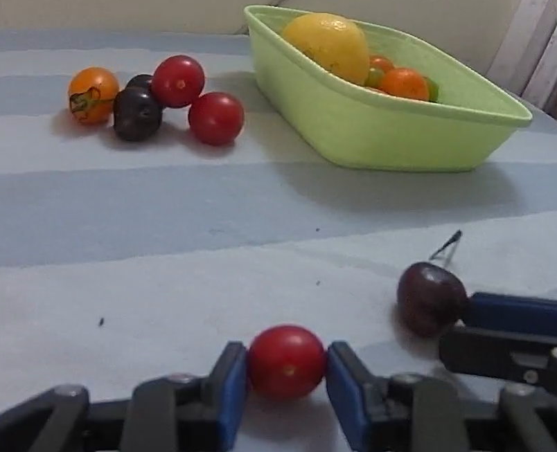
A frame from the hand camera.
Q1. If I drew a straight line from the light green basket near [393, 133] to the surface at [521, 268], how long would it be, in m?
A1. About 0.104 metres.

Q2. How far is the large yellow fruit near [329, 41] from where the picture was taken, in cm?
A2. Its depth is about 30.5 centimetres.

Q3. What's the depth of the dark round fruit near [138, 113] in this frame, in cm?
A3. Looks like 24.7 centimetres.

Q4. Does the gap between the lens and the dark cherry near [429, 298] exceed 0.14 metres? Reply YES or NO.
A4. YES

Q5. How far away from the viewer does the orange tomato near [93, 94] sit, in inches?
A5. 9.7 inches from the camera.

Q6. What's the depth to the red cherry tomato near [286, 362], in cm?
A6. I'd estimate 14.1 centimetres.

